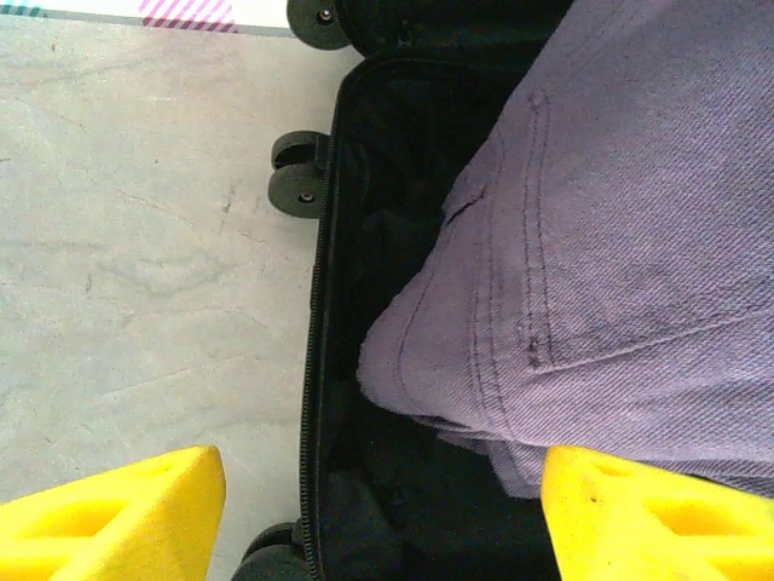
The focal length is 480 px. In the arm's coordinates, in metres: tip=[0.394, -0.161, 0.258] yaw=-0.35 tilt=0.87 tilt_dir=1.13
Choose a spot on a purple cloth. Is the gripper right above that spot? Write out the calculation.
Purple cloth: at (587, 305)
Going straight down, the gripper lands at: (349, 489)
Error right in the picture ≈ 0.063 m
Error up in the picture ≈ 0.047 m
Picture right, in the arm's axes = (cos(yaw), sin(yaw)) = (cos(-0.35), sin(-0.35)) = (0.939, -0.343)
Picture up, in the arm's axes = (-sin(yaw), cos(yaw)) = (0.343, 0.939)
Move = error right × picture right + error up × picture up = 0.063 × (0.939, -0.343) + 0.047 × (0.343, 0.939) = (0.075, 0.023) m
Target = tip + move = (0.394, -0.161) + (0.075, 0.023) = (0.469, -0.138) m
Length of the move = √(0.075² + 0.023²) = 0.078 m
Lined up (within 0.02 m)? 0.078 ≥ 0.02, so no
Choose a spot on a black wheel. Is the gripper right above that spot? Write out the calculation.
Black wheel: at (296, 187)
Going straight down, the gripper lands at: (349, 489)
Error right in the picture ≈ -0.041 m
Error up in the picture ≈ 0.199 m
Picture right, in the arm's axes = (cos(yaw), sin(yaw)) = (cos(-0.35), sin(-0.35)) = (0.939, -0.343)
Picture up, in the arm's axes = (-sin(yaw), cos(yaw)) = (0.343, 0.939)
Move = error right × picture right + error up × picture up = -0.041 × (0.939, -0.343) + 0.199 × (0.343, 0.939) = (0.030, 0.201) m
Target = tip + move = (0.394, -0.161) + (0.030, 0.201) = (0.424, 0.040) m
Length of the move = √(0.030² + 0.201²) = 0.203 m
Lined up (within 0.02 m)? 0.203 ≥ 0.02, so no
